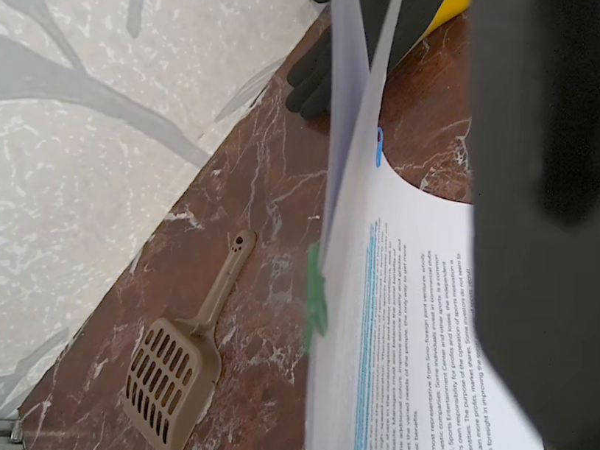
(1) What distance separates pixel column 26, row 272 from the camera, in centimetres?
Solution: 52.1 centimetres
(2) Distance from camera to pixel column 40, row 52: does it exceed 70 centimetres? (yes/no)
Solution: no
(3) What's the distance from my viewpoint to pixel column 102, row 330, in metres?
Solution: 0.541 metres
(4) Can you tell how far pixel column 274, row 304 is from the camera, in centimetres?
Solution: 41.8 centimetres
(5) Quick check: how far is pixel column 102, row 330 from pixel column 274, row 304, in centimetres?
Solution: 23.0 centimetres
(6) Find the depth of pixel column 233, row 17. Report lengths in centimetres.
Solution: 48.6 centimetres
